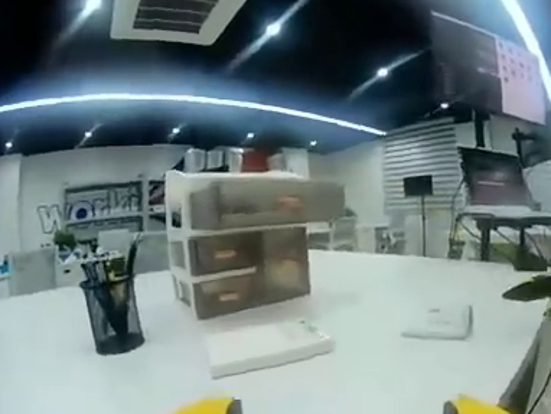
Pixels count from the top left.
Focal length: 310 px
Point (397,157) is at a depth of 536.7 cm.
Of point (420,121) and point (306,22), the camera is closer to point (306,22).
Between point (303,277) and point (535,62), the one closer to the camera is point (303,277).
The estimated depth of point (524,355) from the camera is 20.2 cm.
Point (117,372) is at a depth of 28.5 cm.
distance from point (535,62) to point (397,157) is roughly 472.1 cm
